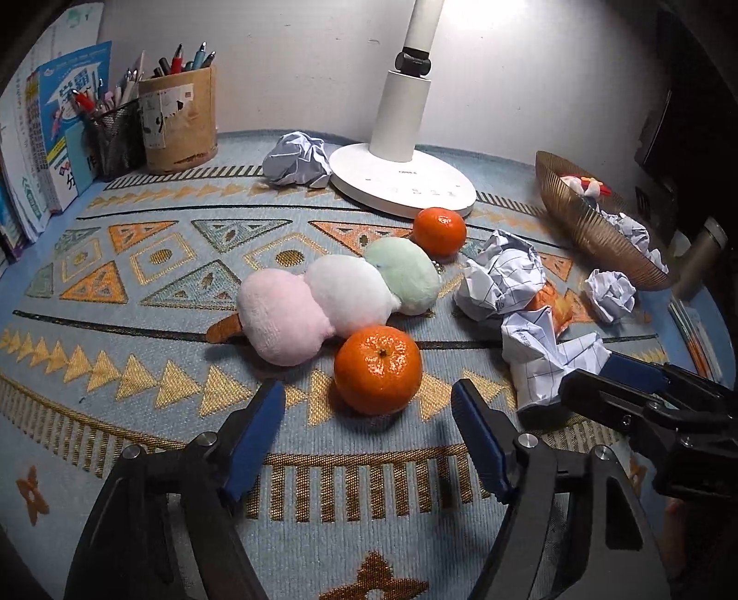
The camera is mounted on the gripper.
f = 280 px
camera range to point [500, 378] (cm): 15.0
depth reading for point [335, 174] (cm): 23.7
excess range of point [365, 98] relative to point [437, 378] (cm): 14.0
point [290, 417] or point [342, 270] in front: point [290, 417]
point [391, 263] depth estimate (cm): 15.3
